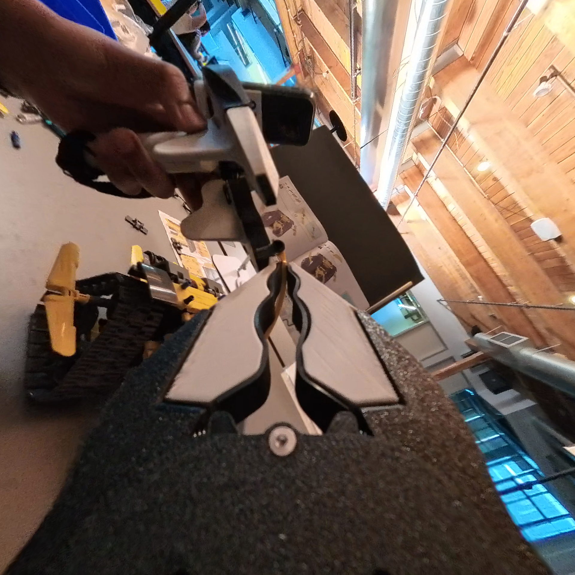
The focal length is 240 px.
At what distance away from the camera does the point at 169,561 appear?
0.04m

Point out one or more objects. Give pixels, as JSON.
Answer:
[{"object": "thin yellow strip", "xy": [280, 300]}, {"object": "tracked toy vehicle", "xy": [102, 314]}]

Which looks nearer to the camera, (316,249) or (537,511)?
(316,249)

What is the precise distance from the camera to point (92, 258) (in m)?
0.30

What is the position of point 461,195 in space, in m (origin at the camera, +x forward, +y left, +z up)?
(3.905, -2.819, 1.486)

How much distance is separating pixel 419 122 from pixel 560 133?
2026 millimetres

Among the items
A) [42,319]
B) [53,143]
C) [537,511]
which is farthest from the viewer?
[537,511]

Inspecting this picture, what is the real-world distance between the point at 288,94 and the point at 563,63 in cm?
348.5

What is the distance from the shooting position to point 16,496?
0.512 ft

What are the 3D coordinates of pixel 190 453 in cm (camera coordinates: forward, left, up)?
(5.0, 2.0, -3.4)

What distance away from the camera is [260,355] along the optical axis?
76mm

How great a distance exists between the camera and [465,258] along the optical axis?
4916 mm

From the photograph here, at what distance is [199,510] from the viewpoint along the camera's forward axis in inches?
1.67

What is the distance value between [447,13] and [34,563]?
129.82 inches

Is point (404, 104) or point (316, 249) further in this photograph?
point (404, 104)

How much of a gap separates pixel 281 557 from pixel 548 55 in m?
3.76

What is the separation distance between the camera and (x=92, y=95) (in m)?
0.16

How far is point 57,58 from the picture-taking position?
0.482 ft
